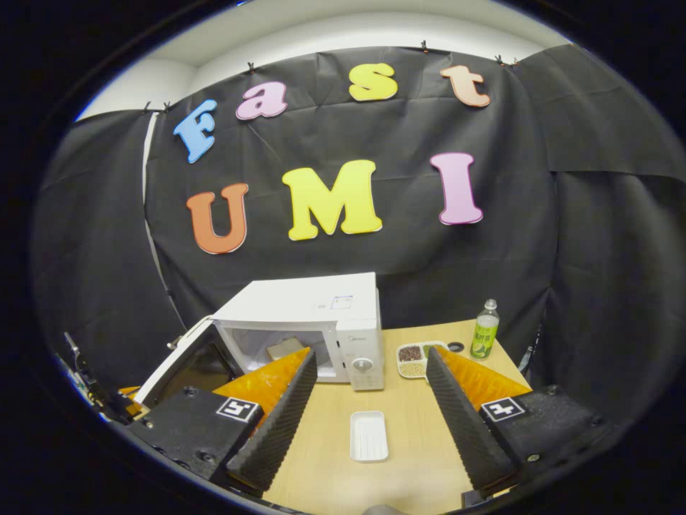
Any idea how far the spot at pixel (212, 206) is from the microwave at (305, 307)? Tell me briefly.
I'd say 69.7 centimetres.

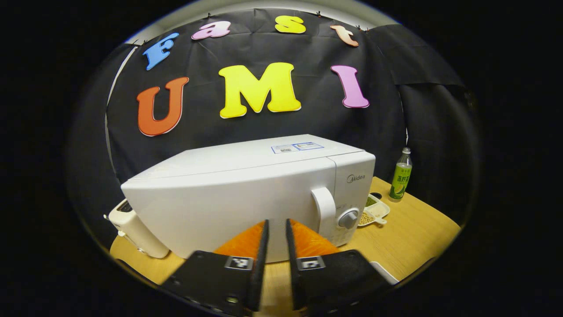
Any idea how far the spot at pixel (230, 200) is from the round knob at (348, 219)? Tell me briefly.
I'd say 17.5 centimetres.

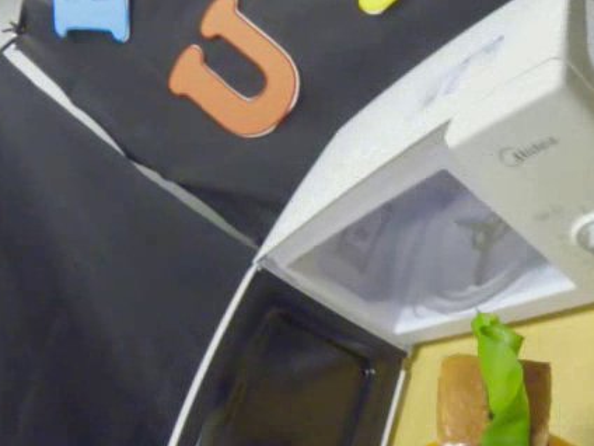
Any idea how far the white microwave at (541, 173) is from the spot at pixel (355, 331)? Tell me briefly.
I'd say 36.3 centimetres.

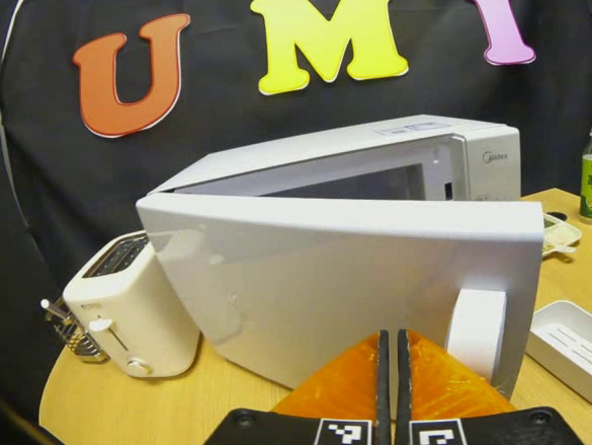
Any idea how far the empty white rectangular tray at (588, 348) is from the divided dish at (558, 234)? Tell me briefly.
I'd say 28.2 centimetres.

